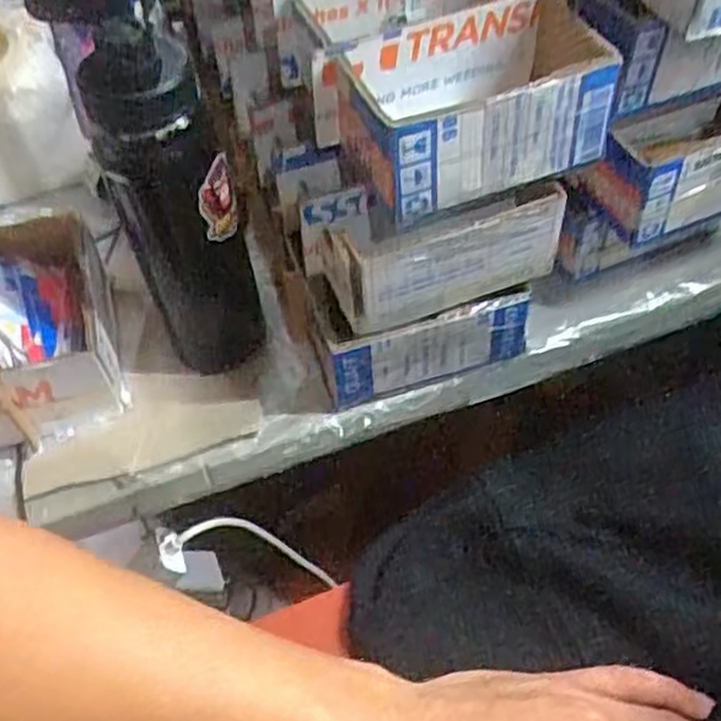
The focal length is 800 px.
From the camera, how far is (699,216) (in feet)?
1.987

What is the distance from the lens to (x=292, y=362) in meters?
0.632

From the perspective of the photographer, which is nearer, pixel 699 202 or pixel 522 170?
pixel 522 170

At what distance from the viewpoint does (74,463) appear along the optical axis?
0.600 m

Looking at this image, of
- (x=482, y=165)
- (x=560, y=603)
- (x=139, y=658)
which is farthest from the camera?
(x=482, y=165)

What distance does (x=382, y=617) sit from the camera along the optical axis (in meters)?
0.371

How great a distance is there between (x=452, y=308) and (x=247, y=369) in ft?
0.611

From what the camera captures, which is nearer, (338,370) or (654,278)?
(338,370)

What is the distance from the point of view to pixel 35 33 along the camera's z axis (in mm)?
745

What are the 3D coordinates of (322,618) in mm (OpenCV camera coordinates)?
(-18, 123, 380)

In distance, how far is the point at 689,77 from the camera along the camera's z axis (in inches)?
21.44

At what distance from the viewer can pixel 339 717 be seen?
0.977ft

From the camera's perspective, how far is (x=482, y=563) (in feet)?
1.227

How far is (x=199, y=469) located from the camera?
1.966ft

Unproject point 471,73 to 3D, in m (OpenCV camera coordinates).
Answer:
(0.075, -0.195, 0.547)

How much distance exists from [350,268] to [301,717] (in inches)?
10.93

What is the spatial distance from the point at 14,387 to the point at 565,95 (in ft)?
1.370

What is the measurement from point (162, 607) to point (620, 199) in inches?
18.51

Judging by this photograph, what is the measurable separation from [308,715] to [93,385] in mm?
364

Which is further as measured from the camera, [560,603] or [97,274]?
[97,274]

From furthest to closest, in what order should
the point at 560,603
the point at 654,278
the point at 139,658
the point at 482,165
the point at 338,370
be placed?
1. the point at 654,278
2. the point at 338,370
3. the point at 482,165
4. the point at 560,603
5. the point at 139,658

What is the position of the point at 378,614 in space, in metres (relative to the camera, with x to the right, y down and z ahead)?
(0.009, 0.119, 0.372)

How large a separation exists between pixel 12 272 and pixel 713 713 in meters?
0.564
